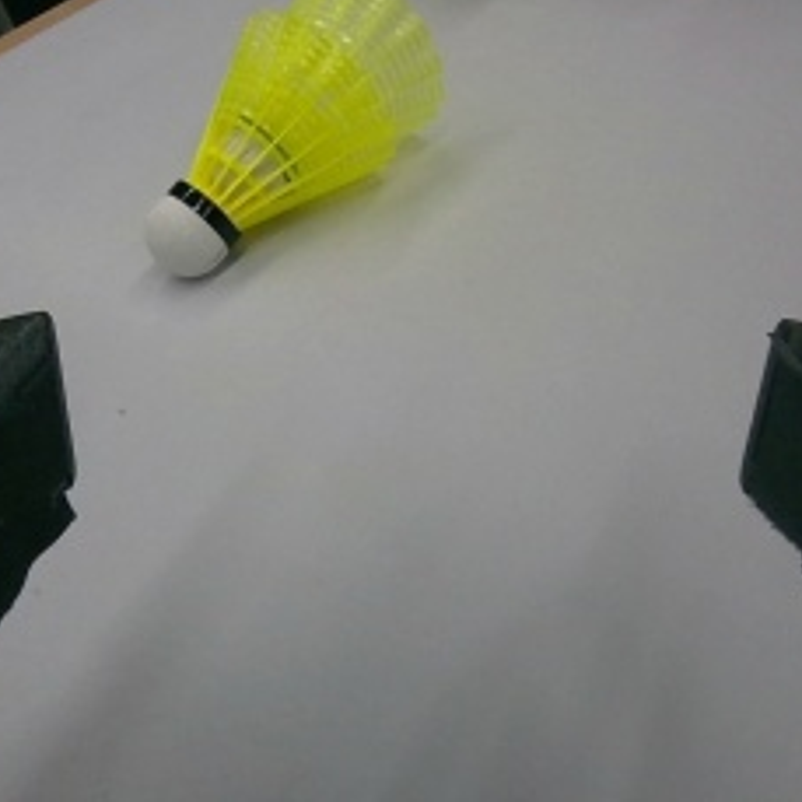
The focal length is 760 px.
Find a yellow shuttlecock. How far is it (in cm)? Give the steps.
Position in the image: (313, 110)
Endpoints: (147, 226), (417, 14)
Span in pixels = sqrt((417 - 147)**2 + (226 - 14)**2) = 343 px
True span ~ 11.2 cm
Depth = focal length * true span / span in pixels = 760 * 11.2 / 343 = 24.8 cm
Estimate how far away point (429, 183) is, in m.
0.264
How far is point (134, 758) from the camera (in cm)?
14.3
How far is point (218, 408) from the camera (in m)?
0.206
